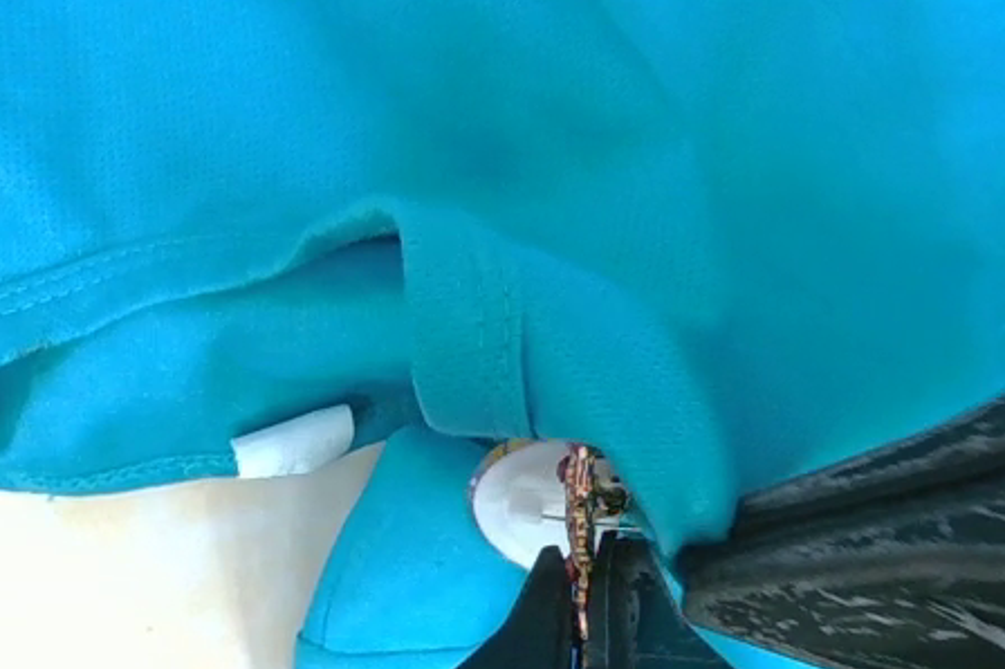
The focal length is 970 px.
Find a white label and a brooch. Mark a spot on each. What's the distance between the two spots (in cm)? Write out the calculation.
White label: pixel (294, 441), depth ~ 20.2 cm
Brooch: pixel (584, 506), depth ~ 13.7 cm
Gap in the image plane ~ 6.2 cm
Depth gap = 20.2 - 13.7 = 6.5 cm
Straight-line distance = sqrt(gap in the image plane**2 + depth gap**2) = sqrt(6.2**2 + 6.5**2) = 9.0 cm
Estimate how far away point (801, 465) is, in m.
0.243
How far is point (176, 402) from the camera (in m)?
0.193
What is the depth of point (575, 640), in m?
0.106
